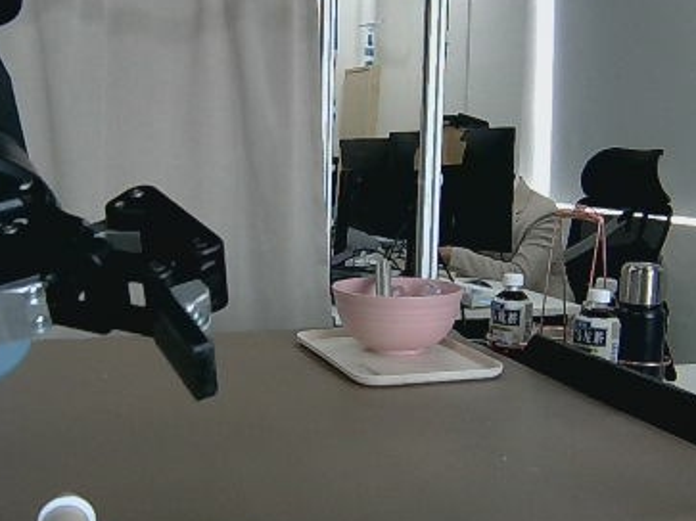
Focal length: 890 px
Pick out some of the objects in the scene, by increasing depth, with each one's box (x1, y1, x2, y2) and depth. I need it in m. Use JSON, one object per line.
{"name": "plastic bottle", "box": [568, 285, 621, 362], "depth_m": 1.212}
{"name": "black thermos", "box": [617, 262, 667, 379], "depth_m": 1.238}
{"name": "pink bowl", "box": [332, 278, 462, 354], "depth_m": 1.256}
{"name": "white tray", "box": [297, 329, 504, 387], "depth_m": 1.277}
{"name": "plastic bottle", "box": [487, 272, 533, 352], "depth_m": 1.357}

